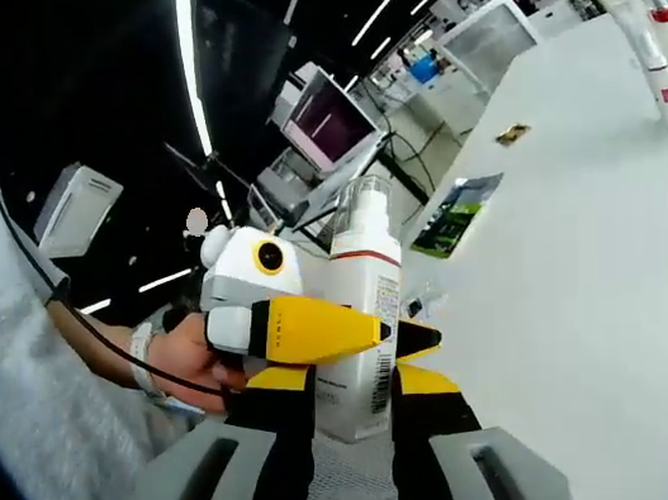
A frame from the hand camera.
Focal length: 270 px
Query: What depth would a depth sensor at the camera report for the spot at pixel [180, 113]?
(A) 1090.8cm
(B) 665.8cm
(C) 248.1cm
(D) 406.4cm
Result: (C) 248.1cm
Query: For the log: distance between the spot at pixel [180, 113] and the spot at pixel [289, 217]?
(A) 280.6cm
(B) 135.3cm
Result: (A) 280.6cm
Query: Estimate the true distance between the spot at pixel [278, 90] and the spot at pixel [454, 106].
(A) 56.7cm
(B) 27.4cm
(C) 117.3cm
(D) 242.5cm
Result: (D) 242.5cm
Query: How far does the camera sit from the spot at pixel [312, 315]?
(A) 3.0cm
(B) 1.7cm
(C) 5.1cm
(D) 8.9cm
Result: (D) 8.9cm
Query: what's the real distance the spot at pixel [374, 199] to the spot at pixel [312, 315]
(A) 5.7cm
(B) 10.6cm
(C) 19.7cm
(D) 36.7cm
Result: (A) 5.7cm
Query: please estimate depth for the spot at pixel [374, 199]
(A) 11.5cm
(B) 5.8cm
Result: (A) 11.5cm
